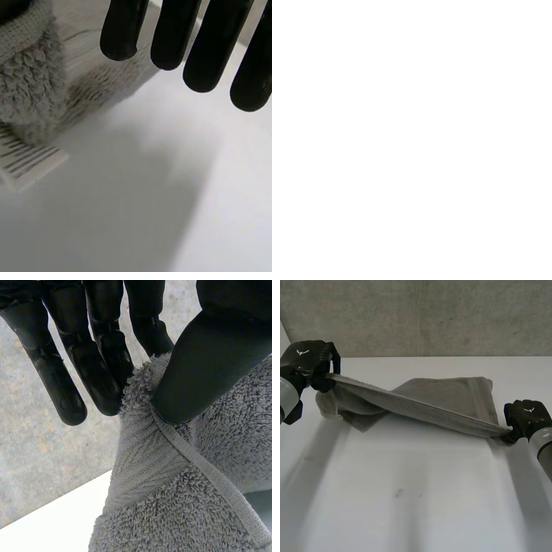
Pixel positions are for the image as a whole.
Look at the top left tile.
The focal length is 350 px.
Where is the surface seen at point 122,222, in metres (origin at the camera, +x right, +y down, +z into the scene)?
(-0.006, 0.038, 0.154)

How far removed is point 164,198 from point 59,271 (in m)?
0.07

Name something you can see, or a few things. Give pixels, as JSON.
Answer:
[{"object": "white barcode label", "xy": [29, 154]}]

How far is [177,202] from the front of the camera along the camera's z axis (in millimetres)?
181

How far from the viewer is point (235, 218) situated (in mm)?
194

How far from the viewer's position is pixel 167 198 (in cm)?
18.0

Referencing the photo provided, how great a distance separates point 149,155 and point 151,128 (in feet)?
0.09

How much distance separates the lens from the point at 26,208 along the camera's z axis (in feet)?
0.45

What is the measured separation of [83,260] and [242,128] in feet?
0.65

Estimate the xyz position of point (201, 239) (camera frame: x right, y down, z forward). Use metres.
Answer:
(0.032, 0.049, 0.169)

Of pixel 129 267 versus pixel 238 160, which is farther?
pixel 238 160

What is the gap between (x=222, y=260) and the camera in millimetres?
165

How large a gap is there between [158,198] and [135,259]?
0.04m

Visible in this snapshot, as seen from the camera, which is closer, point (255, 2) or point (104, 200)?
point (104, 200)

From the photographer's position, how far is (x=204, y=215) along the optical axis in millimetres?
183

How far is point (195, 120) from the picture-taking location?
258 mm

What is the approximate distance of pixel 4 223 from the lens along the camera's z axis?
129mm

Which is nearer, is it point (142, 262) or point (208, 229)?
point (142, 262)
